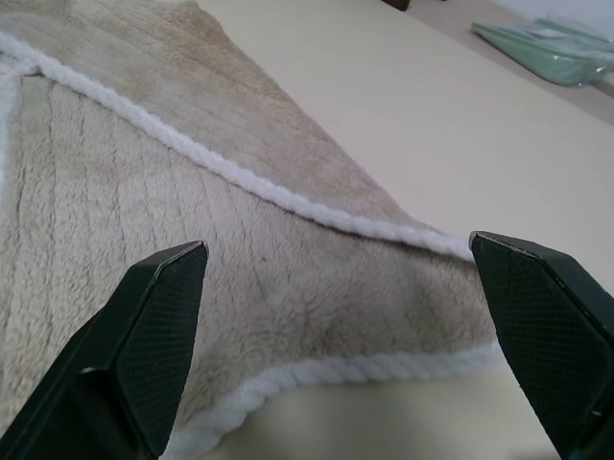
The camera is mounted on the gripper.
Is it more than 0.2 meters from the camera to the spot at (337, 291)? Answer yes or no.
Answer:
no
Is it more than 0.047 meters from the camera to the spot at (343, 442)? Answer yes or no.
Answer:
yes
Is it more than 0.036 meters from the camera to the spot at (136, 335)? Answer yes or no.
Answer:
yes
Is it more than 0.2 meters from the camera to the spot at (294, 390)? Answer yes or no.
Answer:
no
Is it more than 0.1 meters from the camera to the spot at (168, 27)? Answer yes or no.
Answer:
yes
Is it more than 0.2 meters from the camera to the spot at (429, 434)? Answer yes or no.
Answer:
no
